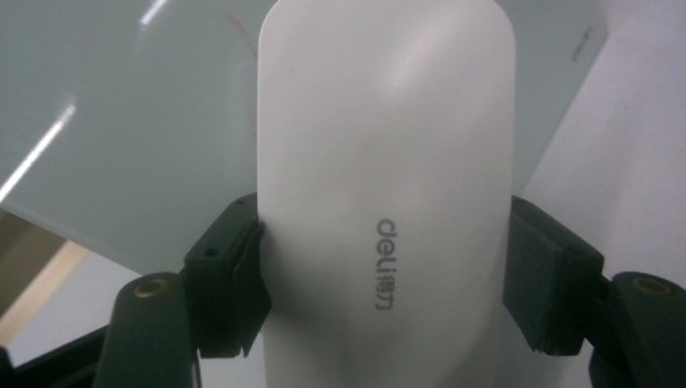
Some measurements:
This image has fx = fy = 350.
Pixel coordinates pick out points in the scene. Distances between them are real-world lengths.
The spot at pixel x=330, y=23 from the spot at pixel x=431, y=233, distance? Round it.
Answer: The distance is about 2 in.
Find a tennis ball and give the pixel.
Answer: I can't answer that: there isn't a tennis ball in the photo.
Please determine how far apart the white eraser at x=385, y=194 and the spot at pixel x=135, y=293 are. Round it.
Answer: approx 2 in
